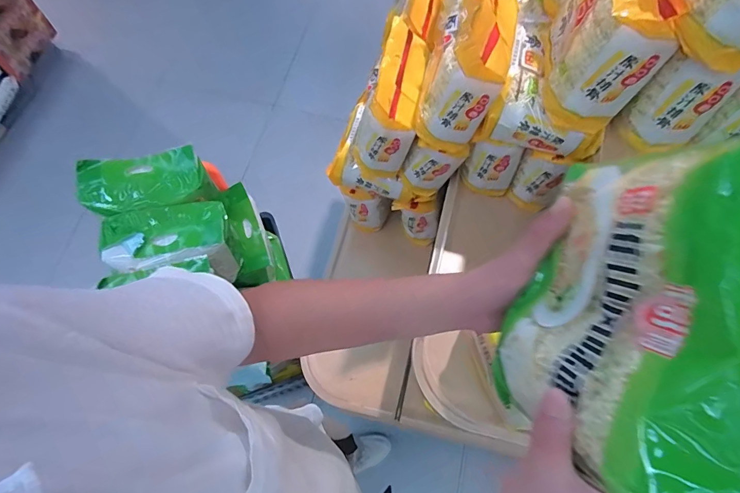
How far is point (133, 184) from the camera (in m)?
0.744
